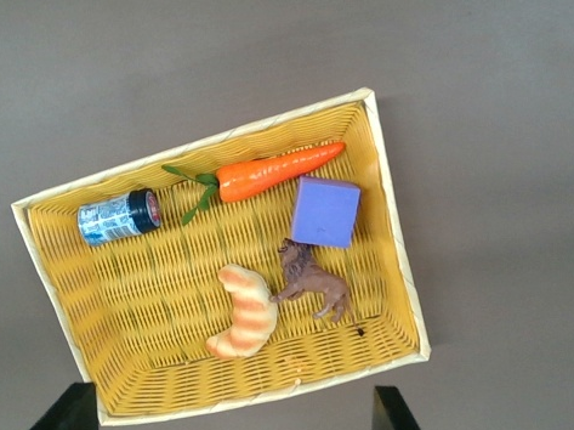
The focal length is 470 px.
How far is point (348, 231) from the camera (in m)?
0.476
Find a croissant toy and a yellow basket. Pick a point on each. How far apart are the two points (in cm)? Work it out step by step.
Croissant toy: pixel (242, 312), depth ≈ 53.1 cm
Yellow basket: pixel (44, 250), depth ≈ 51.2 cm
Difference across the image ≈ 22.7 cm
Depth difference = 53.1 - 51.2 = 1.9 cm
Total distance = √(difference across the image² + depth difference²) = √(22.7² + 1.9²) = 22.8 cm
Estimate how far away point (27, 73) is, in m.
0.526
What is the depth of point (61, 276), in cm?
52.6
